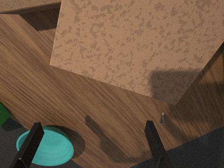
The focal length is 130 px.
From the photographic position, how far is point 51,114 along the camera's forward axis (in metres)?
0.20

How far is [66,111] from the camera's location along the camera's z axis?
0.667 ft

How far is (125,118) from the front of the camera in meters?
0.22

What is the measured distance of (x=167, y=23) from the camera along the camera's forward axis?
8.6cm

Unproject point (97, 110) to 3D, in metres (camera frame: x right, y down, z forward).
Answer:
(-0.025, 0.042, 0.207)

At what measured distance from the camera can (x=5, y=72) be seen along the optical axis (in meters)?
0.17

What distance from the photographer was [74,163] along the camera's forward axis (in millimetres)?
268

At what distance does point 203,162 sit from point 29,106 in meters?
0.37

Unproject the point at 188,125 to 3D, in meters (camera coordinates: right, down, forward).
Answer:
(0.134, 0.074, 0.239)

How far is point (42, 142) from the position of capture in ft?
0.74

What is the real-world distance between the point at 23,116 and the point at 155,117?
0.22m

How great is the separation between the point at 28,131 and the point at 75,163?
0.14 meters

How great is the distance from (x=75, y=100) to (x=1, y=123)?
0.366 feet

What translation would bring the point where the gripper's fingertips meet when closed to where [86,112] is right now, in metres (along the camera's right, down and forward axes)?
(-0.024, 0.002, 0.075)

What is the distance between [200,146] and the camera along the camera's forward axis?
271 mm

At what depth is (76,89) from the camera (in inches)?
7.35

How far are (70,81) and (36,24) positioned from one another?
81 mm

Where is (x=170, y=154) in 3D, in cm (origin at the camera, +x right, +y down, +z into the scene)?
(12.1, 14.6, 27.6)

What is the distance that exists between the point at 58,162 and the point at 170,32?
0.26 meters
